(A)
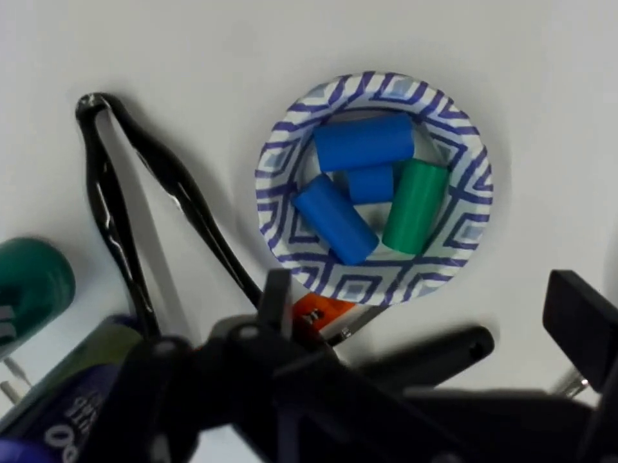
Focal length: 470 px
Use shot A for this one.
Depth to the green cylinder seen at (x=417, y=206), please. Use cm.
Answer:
Approximately 30.8 centimetres
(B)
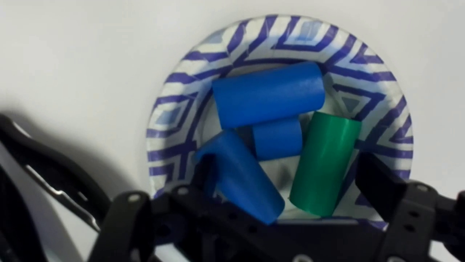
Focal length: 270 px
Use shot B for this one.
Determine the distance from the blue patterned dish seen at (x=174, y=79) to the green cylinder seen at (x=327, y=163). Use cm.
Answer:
Approximately 10.0 centimetres
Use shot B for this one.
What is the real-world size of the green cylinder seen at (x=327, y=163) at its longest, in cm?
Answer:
Approximately 6.1 centimetres
